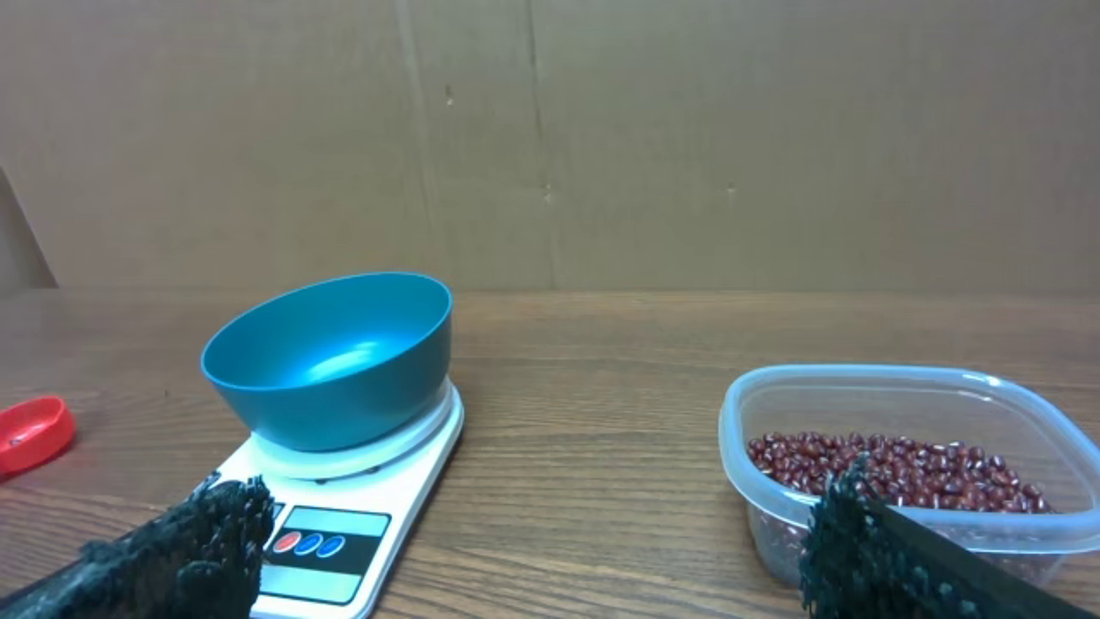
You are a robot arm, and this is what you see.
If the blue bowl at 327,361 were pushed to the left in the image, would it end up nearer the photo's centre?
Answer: no
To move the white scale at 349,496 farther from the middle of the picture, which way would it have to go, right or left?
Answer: left
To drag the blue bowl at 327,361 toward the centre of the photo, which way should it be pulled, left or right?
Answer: right
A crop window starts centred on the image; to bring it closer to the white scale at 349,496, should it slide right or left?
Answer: left
